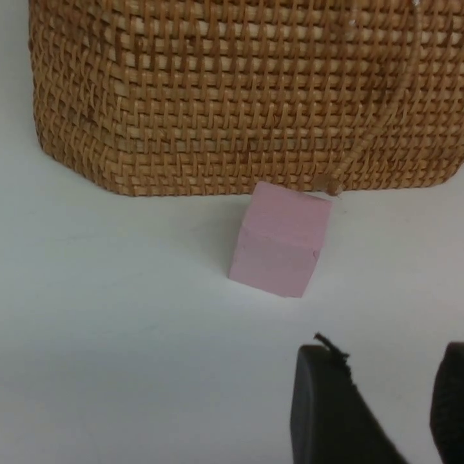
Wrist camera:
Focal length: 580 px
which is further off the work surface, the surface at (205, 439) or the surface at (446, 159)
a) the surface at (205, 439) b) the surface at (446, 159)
b) the surface at (446, 159)
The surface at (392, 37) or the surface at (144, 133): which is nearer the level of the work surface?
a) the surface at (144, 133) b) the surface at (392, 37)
a) the surface at (144, 133)
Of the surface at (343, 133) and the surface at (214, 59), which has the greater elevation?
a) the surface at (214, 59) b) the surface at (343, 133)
a) the surface at (214, 59)
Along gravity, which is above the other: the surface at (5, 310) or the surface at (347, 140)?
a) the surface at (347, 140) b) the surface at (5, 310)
a) the surface at (347, 140)
